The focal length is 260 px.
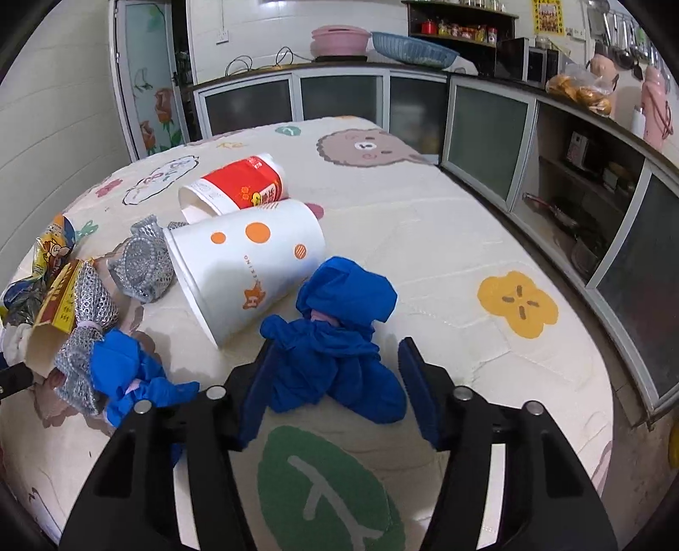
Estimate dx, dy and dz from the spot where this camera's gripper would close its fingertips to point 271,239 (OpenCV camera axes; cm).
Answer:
(-3.6, -5.5, 0.3)

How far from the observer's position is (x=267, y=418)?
10.7cm

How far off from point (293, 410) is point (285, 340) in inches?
1.35

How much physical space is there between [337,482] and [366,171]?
319 millimetres

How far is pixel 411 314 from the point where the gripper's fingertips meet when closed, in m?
0.050

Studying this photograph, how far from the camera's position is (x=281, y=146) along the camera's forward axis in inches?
16.39

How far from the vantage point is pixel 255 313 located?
13.2cm

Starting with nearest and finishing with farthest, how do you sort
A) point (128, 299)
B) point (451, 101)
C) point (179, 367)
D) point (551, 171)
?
point (179, 367) < point (128, 299) < point (551, 171) < point (451, 101)

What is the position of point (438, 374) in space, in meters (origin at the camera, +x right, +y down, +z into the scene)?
(0.037, 0.036, 0.087)

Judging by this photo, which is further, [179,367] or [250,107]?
[250,107]

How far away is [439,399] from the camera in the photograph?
74 millimetres

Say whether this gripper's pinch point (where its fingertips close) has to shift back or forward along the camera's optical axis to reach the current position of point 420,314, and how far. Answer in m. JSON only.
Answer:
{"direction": "forward", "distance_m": 0.022}

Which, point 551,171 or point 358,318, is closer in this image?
point 358,318

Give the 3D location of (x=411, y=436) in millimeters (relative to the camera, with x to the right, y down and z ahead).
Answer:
(33, 74, 100)

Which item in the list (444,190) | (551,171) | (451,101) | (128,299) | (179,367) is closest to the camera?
(179,367)

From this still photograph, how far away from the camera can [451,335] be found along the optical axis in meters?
0.139

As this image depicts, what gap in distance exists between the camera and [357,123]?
527mm

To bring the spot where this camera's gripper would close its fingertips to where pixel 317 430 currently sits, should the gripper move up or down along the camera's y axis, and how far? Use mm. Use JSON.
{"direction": "down", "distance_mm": 34}

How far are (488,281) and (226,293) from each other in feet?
0.560

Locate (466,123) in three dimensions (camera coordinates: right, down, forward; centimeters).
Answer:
(68.7, -82.7, 111.1)

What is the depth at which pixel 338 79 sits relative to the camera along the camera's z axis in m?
1.031

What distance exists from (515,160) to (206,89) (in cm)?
146.9

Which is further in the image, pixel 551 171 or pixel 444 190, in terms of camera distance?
pixel 551 171

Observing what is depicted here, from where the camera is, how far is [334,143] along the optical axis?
41.6 cm

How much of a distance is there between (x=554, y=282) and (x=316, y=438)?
115.4 centimetres

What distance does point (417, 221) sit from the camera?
226mm

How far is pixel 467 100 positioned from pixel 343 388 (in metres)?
1.496
